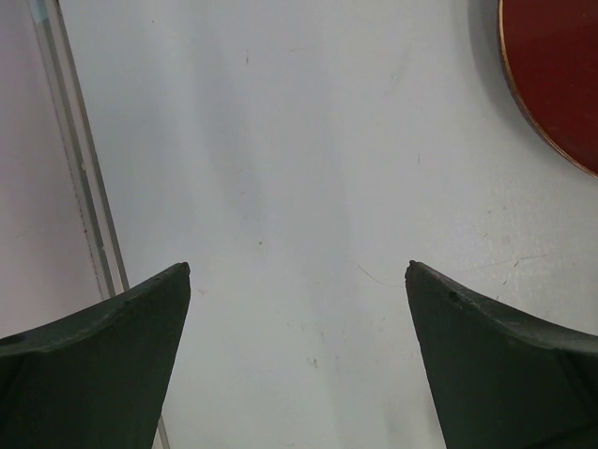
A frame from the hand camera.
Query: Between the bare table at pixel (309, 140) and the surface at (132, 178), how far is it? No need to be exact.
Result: 17 cm
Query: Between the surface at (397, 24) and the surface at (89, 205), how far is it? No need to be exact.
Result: 36 cm
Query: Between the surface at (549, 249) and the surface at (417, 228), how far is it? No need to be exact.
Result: 11 cm
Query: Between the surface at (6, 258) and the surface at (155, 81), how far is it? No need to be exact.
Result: 21 cm
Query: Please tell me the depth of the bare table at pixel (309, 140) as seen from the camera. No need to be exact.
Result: 33 cm
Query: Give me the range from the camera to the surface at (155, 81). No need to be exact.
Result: 34 cm
